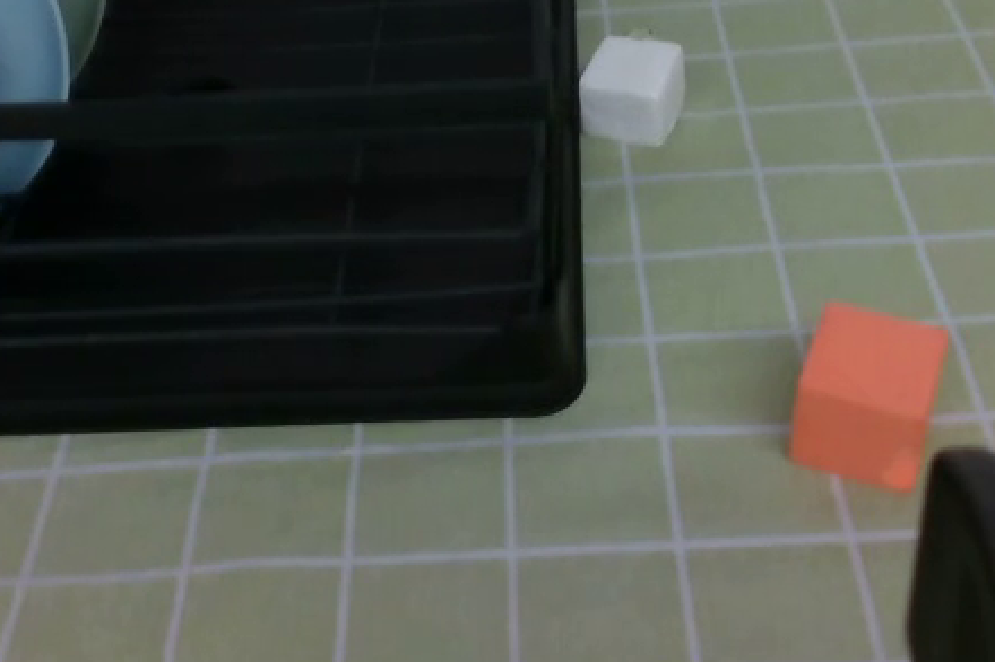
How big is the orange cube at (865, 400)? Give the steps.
True size ≈ 5.0 cm
Edge pixels: (847, 477), (886, 315)
Size in the image = √((886 − 847)² + (477 − 315)²) = 167 px
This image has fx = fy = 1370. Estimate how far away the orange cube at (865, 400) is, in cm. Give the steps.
Distance from the camera = focal length × true size / size in the image = 1370 × 5.0 / 167 = 41.0 cm
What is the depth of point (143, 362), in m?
0.45
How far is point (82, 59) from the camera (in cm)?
49.4
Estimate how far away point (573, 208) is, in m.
0.48
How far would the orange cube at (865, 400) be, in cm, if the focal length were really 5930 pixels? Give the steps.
Distance from the camera = focal length × true size / size in the image = 5930 × 5.0 / 167 = 177.5 cm
